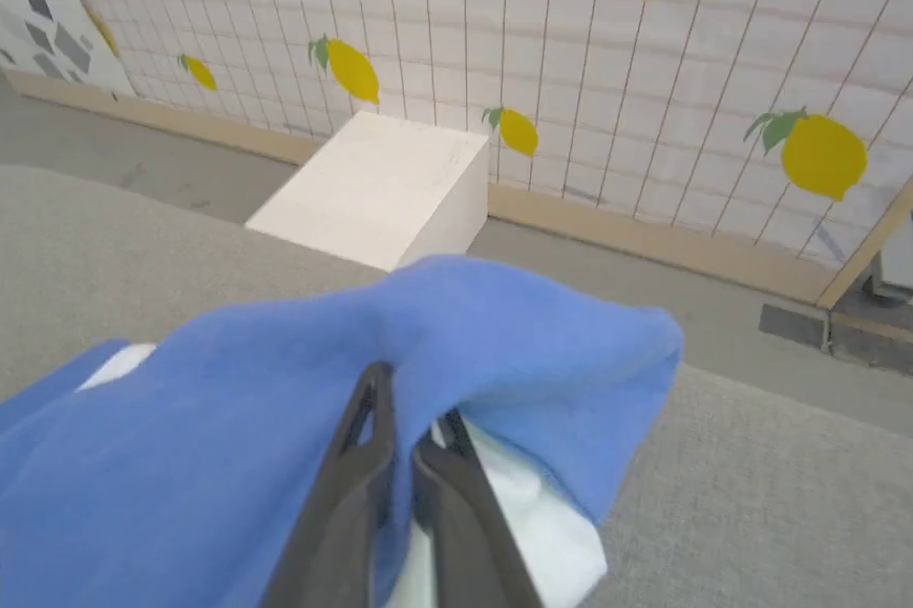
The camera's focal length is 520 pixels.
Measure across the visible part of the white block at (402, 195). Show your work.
Physical span ~ 28.9 cm
Edges: (294, 175), (486, 212)
Apparent span = sqrt((486 - 294)**2 + (212 - 175)**2) = 196 px
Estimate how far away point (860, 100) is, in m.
0.473
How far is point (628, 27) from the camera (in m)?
0.535
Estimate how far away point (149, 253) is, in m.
0.326
